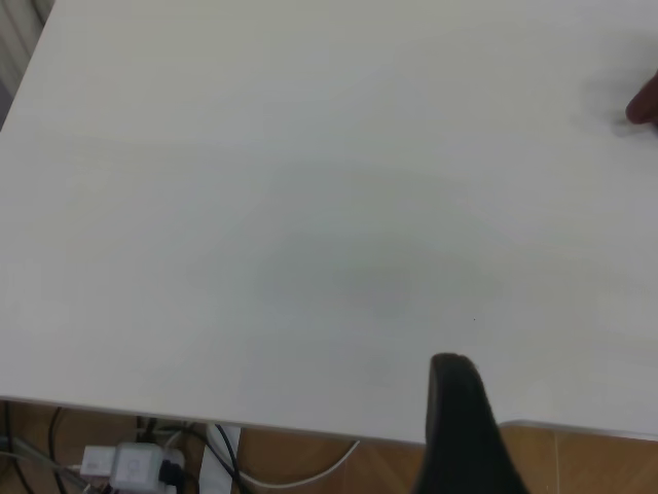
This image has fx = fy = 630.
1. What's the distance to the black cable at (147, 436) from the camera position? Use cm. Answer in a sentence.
I'd say 120.7 centimeters.
